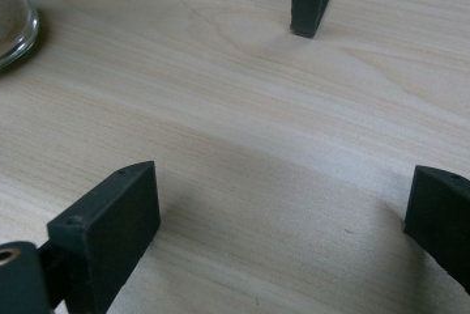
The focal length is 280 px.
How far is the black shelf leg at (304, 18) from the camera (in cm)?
17.7
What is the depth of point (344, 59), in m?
0.18
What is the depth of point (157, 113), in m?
0.16
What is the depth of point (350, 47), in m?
0.18
